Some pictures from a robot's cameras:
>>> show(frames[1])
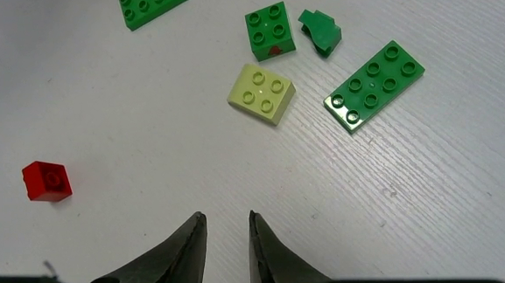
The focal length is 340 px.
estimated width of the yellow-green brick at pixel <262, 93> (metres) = 0.044
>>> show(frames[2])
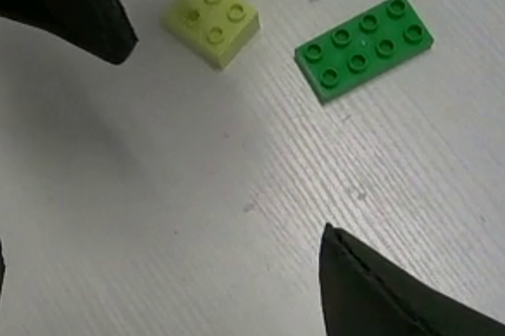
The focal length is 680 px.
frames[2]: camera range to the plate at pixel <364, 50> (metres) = 0.345
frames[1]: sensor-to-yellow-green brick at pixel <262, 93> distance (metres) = 0.255
